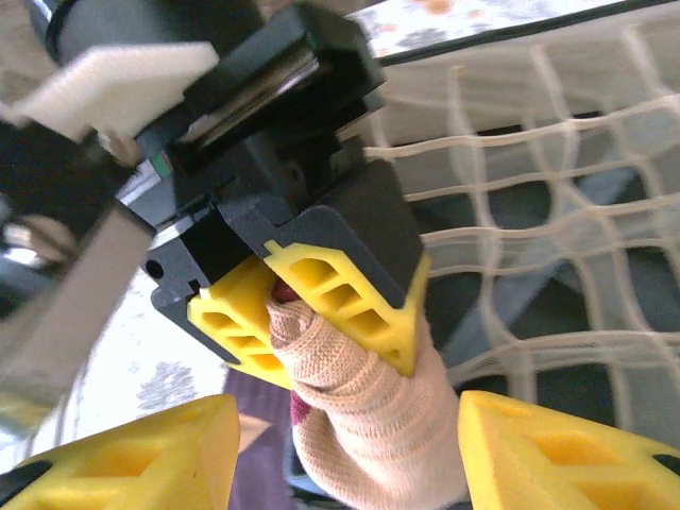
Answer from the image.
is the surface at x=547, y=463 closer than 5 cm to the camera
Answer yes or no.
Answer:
no
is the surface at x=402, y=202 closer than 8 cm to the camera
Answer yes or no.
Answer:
no
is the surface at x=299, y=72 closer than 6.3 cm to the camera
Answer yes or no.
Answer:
no
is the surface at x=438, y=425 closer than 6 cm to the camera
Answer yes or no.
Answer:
no
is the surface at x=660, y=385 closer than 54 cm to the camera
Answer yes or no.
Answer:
yes
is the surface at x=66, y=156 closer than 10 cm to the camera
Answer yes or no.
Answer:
yes
